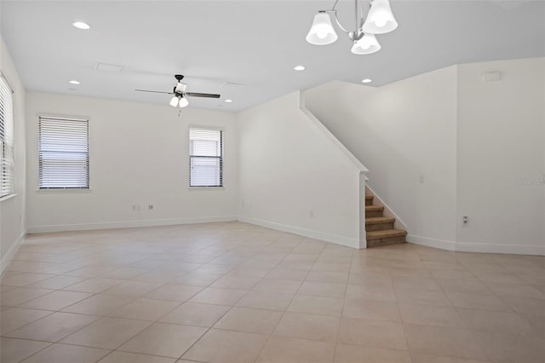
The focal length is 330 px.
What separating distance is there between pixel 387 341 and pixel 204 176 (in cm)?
656

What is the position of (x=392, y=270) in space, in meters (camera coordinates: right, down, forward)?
(1.42, 1.05, 3.91)

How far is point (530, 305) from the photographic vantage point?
2863mm

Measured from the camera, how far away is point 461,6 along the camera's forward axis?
123 inches

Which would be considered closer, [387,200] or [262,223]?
[387,200]

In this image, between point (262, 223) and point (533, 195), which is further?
point (262, 223)

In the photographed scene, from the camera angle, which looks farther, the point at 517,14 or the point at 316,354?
the point at 517,14

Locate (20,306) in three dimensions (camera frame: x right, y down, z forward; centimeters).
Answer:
(-214, 106, 280)

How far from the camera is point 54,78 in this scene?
5.51 metres

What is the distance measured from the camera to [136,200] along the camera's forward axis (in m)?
7.32

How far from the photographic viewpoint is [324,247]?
5160 mm

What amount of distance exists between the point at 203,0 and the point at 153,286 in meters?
2.78

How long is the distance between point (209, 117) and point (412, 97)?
473cm

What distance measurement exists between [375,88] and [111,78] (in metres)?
4.65

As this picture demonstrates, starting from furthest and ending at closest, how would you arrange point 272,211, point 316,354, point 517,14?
point 272,211 > point 517,14 > point 316,354

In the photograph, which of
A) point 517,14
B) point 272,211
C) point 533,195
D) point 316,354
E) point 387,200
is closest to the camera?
point 316,354

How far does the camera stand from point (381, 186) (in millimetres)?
6125

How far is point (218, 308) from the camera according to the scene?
9.05 ft

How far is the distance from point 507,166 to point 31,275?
6.26 metres

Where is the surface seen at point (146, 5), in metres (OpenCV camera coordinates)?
(-1.18, -1.64, 3.09)

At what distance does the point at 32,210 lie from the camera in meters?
6.41

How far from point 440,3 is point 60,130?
22.6 feet

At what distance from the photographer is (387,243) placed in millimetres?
5355
